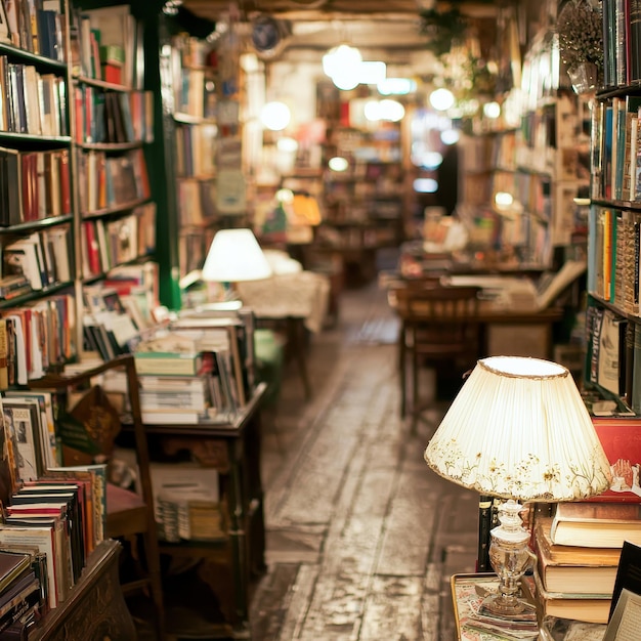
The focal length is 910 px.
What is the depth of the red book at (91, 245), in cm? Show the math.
Endpoints: (88, 221), (94, 276)
Real size ≈ 26.4 cm
Size in pixels = √((94 − 88)² + (276 − 221)²) = 55 px
Depth = focal length × real size ÷ size in pixels = 910 × 26.4 ÷ 55 = 436.8 cm
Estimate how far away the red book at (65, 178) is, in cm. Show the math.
Endpoints: (63, 149), (67, 214)
Real size ≈ 27.8 cm
Size in pixels = √((67 − 63)² + (214 − 149)²) = 65 px
Depth = focal length × real size ÷ size in pixels = 910 × 27.8 ÷ 65 = 389.2 cm
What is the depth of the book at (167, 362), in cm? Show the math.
Endpoints: (135, 363), (199, 364)
Real size ≈ 24.8 cm
Size in pixels = √((199 − 135)² + (364 − 363)²) = 64 px
Depth = focal length × real size ÷ size in pixels = 910 × 24.8 ÷ 64 = 352.6 cm
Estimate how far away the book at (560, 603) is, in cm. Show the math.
Endpoints: (522, 587), (608, 617)
Real size ≈ 21.3 cm
Size in pixels = √((608 − 522)² + (617 − 587)²) = 91 px
Depth = focal length × real size ÷ size in pixels = 910 × 21.3 ÷ 91 = 213.0 cm
